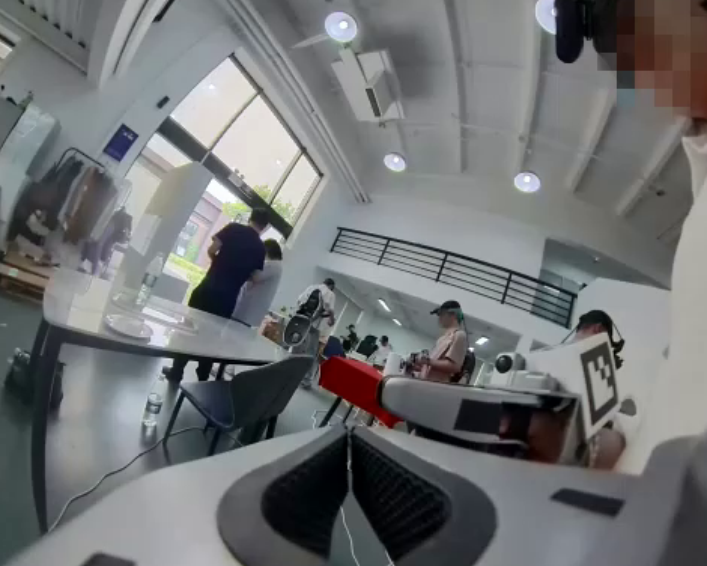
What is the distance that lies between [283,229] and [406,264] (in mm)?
3048

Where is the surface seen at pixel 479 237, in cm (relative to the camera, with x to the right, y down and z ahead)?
(298.1, -114.3, 504.3)

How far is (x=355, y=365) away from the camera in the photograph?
1.95 meters

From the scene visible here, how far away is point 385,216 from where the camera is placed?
6.19 metres

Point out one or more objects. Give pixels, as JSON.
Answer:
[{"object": "white plate", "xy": [130, 322]}]

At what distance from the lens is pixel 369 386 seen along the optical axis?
1754mm

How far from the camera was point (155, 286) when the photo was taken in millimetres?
1858

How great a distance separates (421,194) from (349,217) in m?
2.14

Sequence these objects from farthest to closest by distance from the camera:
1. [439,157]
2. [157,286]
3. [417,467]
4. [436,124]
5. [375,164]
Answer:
1. [375,164]
2. [439,157]
3. [436,124]
4. [157,286]
5. [417,467]

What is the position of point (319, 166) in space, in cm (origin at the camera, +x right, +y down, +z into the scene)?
(-85.7, -305.6, 562.0)

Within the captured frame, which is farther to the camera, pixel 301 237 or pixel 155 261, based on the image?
pixel 301 237

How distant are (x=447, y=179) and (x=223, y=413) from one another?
22.959ft

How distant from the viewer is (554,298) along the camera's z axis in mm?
3950

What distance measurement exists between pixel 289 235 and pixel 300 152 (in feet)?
6.71

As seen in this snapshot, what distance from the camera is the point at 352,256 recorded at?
19.730ft

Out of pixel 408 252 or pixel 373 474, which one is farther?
pixel 408 252

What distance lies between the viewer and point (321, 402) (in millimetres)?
2829

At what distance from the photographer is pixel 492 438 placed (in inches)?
4.42
